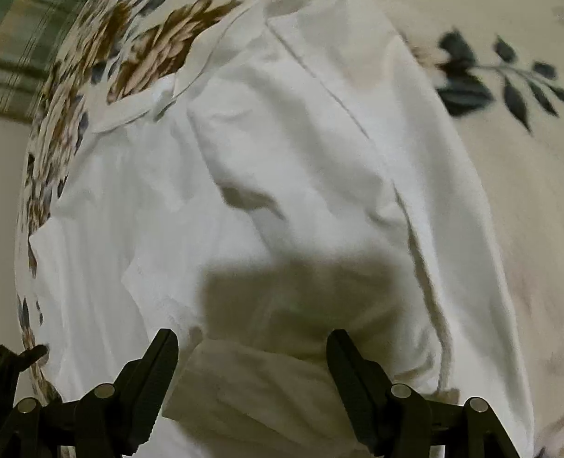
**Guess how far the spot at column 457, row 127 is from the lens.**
It's roughly 12.6 centimeters from the lens.

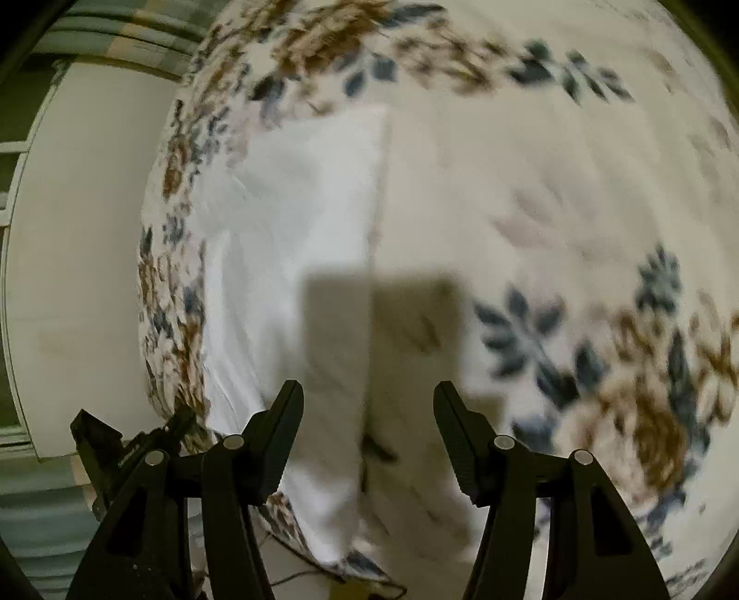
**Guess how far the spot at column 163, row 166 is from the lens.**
It's roughly 47.7 centimeters from the lens.

